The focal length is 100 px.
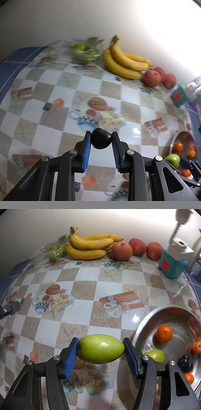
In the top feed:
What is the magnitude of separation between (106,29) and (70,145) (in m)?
0.451

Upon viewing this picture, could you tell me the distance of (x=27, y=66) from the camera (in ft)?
0.936

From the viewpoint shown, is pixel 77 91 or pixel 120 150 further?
pixel 77 91

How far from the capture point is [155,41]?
330 mm

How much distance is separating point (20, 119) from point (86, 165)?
0.760ft

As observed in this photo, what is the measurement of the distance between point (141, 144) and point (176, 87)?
1.563 ft

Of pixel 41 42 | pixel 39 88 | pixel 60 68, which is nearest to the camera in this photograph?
pixel 39 88

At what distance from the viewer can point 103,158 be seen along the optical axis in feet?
0.596

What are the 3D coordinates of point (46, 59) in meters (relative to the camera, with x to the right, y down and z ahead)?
(-0.223, -0.175, 0.325)

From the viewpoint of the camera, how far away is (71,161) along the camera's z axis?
60 mm

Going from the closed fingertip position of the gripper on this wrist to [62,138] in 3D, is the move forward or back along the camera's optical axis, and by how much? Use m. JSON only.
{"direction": "forward", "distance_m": 0.060}

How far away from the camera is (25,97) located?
21.7cm

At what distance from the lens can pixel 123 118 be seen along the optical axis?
0.249m

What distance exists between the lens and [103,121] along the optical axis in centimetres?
23.2

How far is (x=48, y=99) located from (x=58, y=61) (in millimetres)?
181

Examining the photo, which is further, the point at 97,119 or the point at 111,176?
the point at 97,119

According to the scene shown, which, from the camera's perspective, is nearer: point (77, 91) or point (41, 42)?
point (77, 91)

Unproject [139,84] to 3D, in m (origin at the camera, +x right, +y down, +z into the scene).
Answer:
(0.151, -0.067, 0.348)

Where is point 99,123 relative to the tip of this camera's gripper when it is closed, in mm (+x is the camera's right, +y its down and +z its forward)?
(-1, 9, 101)

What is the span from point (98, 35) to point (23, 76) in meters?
0.350

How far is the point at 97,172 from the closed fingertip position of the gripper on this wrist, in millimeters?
111

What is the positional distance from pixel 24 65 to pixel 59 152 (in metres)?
0.382

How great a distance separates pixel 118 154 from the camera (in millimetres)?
71

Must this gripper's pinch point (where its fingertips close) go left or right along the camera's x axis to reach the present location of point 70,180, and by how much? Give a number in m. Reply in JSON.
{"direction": "left", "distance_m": 0.018}

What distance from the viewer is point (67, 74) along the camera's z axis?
0.958ft

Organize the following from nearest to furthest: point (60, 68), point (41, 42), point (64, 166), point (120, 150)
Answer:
point (64, 166)
point (120, 150)
point (60, 68)
point (41, 42)

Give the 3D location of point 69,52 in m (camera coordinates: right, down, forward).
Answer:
(-0.112, -0.181, 0.304)
